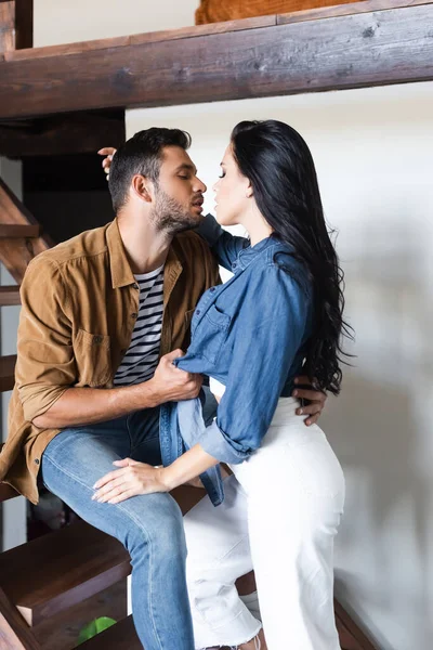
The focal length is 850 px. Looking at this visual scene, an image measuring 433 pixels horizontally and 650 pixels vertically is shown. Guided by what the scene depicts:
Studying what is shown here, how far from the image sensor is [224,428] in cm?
192

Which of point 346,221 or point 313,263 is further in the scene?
point 346,221

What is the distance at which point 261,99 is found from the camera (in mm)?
3092

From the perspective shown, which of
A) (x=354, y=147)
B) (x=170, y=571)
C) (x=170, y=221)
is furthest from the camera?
(x=354, y=147)

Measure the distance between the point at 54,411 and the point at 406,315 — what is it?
4.47 ft

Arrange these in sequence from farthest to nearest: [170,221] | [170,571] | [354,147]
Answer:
1. [354,147]
2. [170,221]
3. [170,571]

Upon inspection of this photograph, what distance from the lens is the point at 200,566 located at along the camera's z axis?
89.8 inches

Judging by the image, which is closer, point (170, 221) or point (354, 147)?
point (170, 221)

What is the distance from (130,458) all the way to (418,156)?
1441 millimetres

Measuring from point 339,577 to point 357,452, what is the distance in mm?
508

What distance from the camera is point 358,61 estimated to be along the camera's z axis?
2156 millimetres

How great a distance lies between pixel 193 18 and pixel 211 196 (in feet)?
3.35

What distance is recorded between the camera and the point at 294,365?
6.75 feet

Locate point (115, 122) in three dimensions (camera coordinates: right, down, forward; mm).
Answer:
(-430, -858, 3604)

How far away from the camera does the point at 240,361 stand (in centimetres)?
187

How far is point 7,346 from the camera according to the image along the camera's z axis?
477cm

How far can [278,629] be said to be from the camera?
2.01 meters

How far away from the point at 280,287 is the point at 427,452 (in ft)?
4.34

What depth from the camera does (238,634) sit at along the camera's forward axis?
2.35 metres

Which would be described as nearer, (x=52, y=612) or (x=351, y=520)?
(x=52, y=612)

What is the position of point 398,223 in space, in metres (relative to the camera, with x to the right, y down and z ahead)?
(0.62, -0.35, 2.89)

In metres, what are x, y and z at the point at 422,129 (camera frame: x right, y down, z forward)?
(0.68, -0.65, 2.81)

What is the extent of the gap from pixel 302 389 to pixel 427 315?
93 cm
